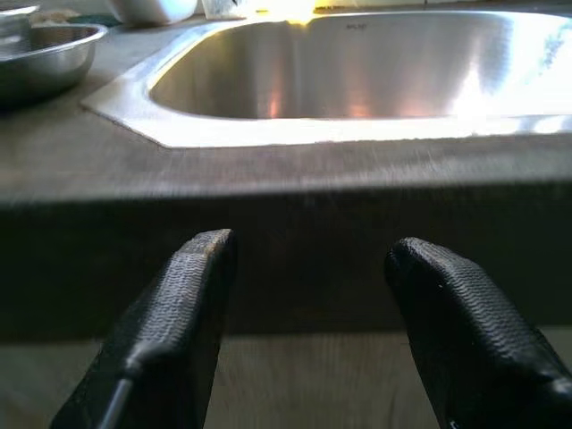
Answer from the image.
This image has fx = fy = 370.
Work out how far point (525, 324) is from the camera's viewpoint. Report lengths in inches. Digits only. 2.4
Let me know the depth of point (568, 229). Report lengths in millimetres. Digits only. 119
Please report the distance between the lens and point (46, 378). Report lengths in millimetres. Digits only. 209
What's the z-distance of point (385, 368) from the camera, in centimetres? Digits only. 19.7
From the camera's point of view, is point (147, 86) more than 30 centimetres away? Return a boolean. False
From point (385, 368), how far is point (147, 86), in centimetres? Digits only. 22.3
